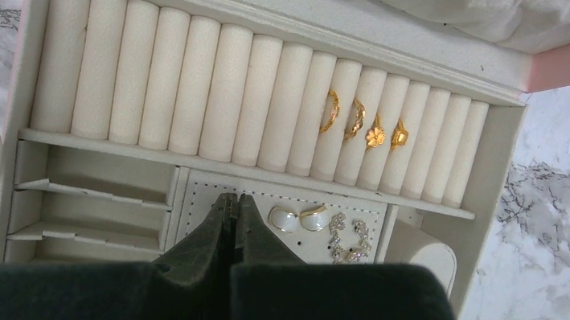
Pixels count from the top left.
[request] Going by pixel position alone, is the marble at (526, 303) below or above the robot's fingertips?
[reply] Below.
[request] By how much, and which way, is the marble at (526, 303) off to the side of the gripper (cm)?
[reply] 26.0 centimeters right.
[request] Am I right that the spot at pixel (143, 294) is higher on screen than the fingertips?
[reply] No.
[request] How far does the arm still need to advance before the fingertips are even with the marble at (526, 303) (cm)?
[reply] 1.9 centimeters.
